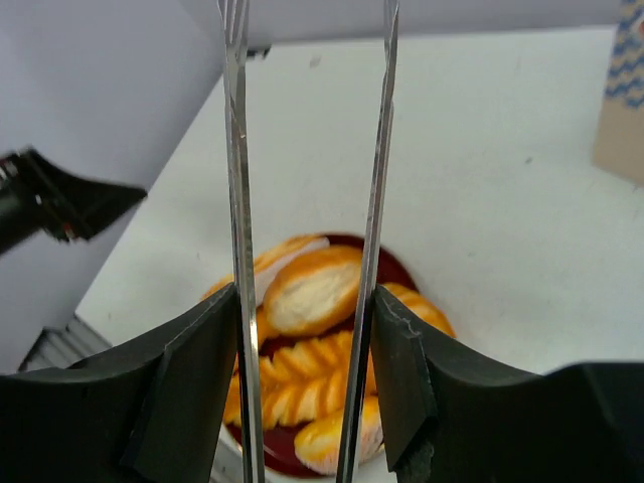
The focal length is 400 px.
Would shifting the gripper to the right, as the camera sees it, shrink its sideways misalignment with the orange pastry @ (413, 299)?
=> Yes.
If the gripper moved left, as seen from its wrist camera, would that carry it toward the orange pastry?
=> No.
